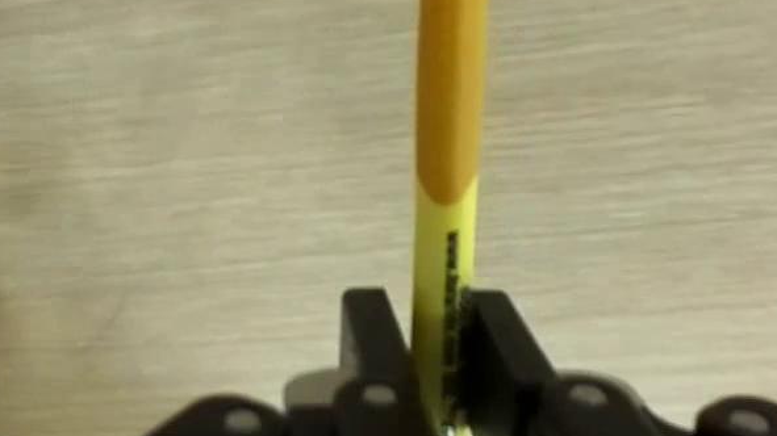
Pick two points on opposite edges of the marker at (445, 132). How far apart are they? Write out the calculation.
Actual span ~ 1.0 cm
Edge pixels: (414, 131), (479, 134)
Apparent span = sqrt((479 - 414)**2 + (134 - 131)**2) = 65 px
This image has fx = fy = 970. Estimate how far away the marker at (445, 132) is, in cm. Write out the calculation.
Distance from the camera = focal length * actual span / apparent span = 970 * 1.0 / 65 = 14.9 cm
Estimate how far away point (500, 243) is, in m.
0.239
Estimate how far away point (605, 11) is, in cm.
20.0
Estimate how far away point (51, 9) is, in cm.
21.6
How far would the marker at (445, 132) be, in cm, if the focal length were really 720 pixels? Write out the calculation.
Distance from the camera = focal length * actual span / apparent span = 720 * 1.0 / 65 = 11.1 cm
